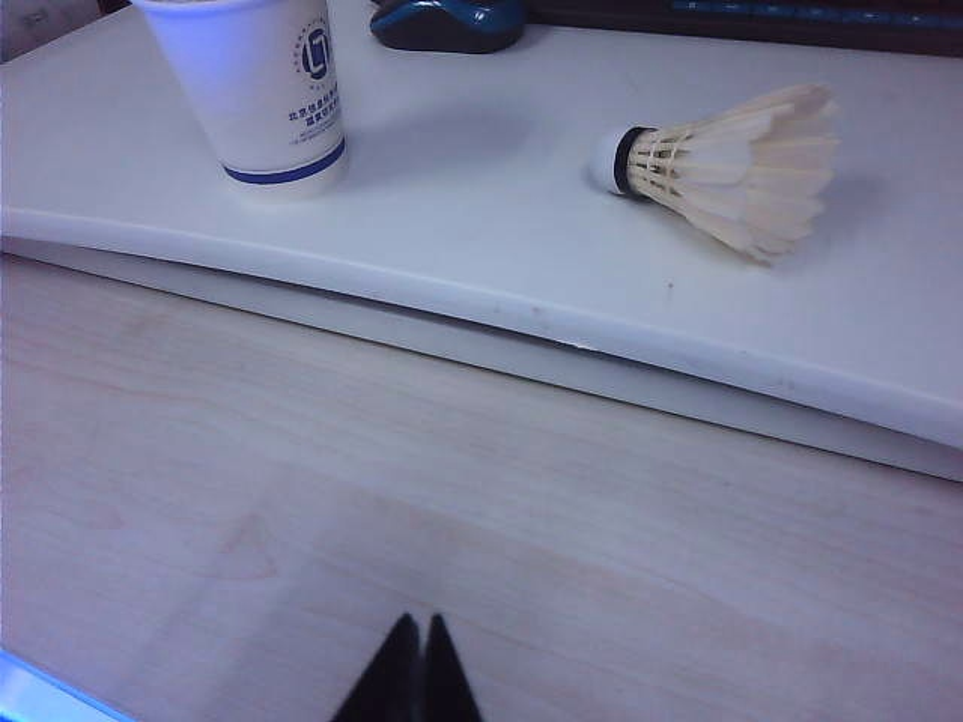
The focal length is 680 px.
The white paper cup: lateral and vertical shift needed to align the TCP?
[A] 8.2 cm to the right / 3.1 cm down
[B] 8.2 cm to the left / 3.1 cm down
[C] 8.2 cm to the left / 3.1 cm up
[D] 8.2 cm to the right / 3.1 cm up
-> [C]
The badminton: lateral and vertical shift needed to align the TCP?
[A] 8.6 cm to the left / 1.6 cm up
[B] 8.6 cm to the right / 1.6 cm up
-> [B]
